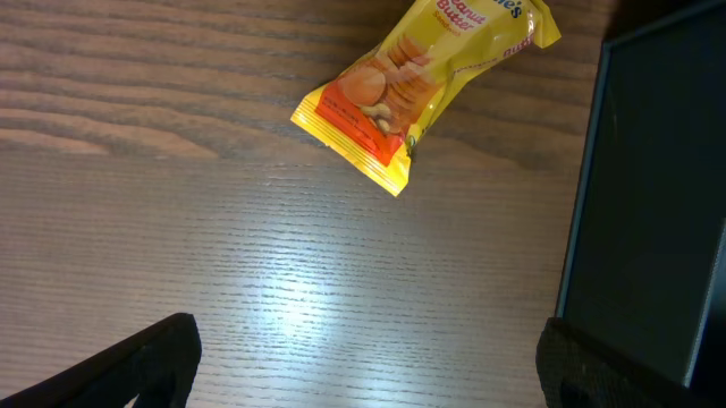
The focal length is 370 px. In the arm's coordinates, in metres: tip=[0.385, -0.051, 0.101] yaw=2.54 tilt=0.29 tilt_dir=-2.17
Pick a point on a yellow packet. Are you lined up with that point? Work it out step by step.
Yellow packet: pixel (369, 113)
Where the gripper would land: (364, 232)
Error right in the picture ≈ 0.001 m
Error up in the picture ≈ 0.062 m
Picture right, in the arm's axes = (cos(yaw), sin(yaw)) = (cos(2.54), sin(2.54)) = (-0.824, 0.566)
Picture up, in the arm's axes = (-sin(yaw), cos(yaw)) = (-0.566, -0.824)
Move = error right × picture right + error up × picture up = 0.001 × (-0.824, 0.566) + 0.062 × (-0.566, -0.824) = (-0.036, -0.051) m
New position = tip + move = (0.385, -0.051) + (-0.036, -0.051) = (0.349, -0.102) m
Distance to move = √((-0.036)² + (-0.051)²) = 0.062 m
Lined up (within 0.02 m)? 0.062 ≥ 0.02, so no
